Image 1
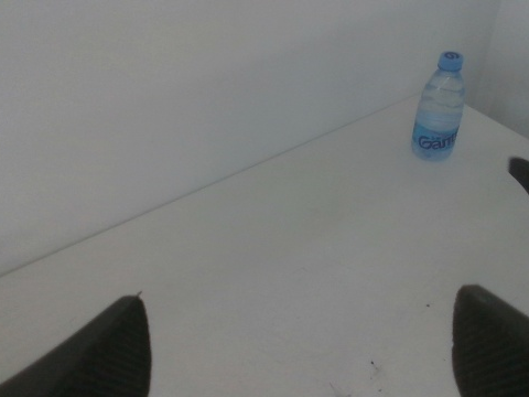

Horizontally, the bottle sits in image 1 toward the right.
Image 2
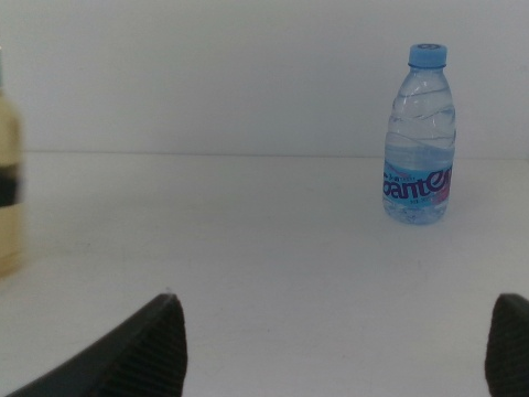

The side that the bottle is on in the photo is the right.
